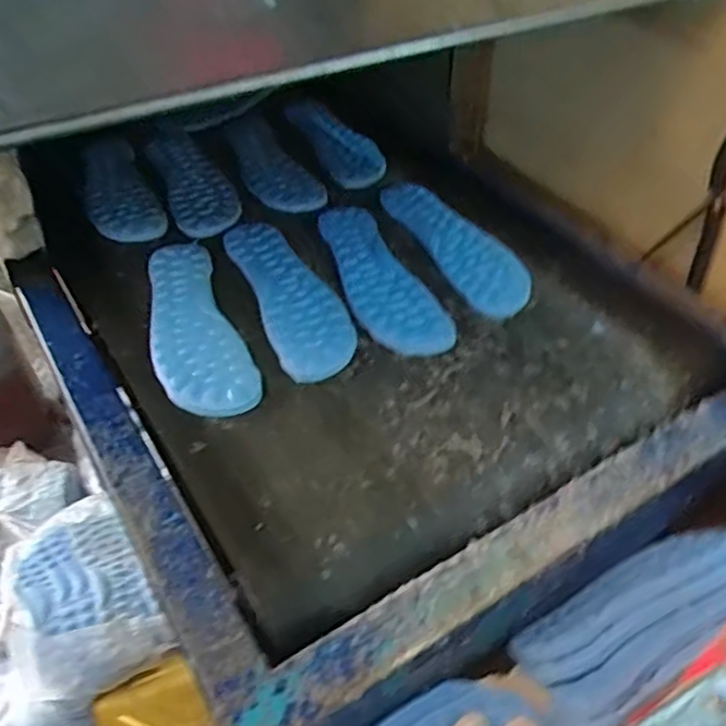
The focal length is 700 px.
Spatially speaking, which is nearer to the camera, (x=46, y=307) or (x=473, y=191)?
(x=46, y=307)

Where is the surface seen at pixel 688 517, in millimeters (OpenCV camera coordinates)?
(300, 142, 643)

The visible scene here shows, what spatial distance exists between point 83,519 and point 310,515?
495 mm

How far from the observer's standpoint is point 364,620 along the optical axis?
1.546ft

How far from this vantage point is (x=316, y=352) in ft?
2.15

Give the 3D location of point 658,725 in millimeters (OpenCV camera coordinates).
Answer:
(145, 177, 341)

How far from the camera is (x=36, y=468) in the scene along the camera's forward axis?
3.796ft

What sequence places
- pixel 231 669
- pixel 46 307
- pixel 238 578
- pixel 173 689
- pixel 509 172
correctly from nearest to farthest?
pixel 231 669 < pixel 238 578 < pixel 46 307 < pixel 173 689 < pixel 509 172

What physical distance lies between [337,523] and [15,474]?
831 millimetres

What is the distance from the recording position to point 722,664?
1.200 feet

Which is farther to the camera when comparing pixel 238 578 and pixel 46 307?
pixel 46 307

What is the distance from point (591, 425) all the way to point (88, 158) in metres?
0.65

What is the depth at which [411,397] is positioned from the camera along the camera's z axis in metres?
0.63

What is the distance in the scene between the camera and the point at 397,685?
0.46 meters

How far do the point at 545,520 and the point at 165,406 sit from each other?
370 mm

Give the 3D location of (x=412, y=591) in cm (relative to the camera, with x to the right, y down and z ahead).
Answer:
(3.5, 16.0, 49.0)

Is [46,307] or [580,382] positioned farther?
[46,307]

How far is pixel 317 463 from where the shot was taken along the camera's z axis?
0.57 meters

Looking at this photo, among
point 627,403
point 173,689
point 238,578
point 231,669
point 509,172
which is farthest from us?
point 509,172

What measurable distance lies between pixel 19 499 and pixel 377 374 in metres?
0.74

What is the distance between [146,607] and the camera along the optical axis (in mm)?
821

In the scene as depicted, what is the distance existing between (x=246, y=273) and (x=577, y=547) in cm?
44.3

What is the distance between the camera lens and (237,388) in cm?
61.9
